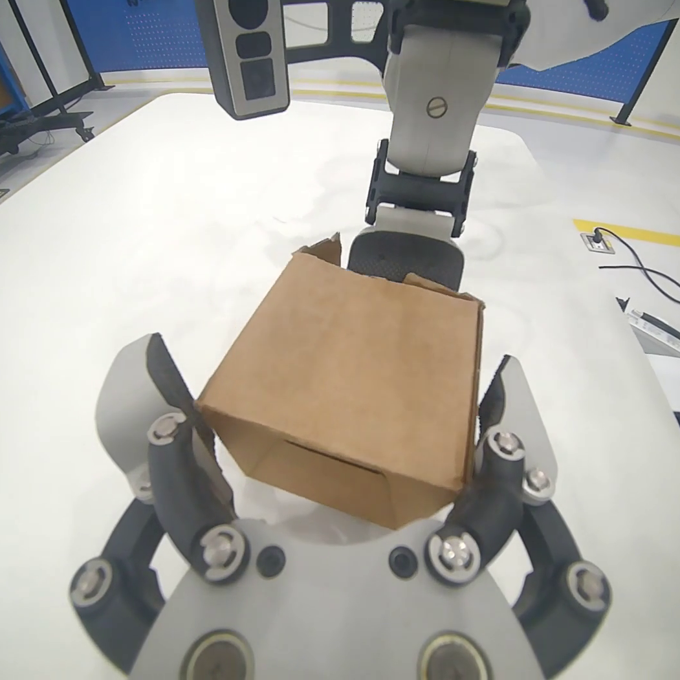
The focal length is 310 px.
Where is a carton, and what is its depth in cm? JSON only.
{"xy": [361, 377], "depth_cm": 9.4}
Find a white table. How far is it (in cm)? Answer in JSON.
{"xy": [71, 288], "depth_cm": 22.6}
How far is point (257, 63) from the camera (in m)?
0.143
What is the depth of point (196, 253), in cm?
25.6
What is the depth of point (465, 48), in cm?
11.0
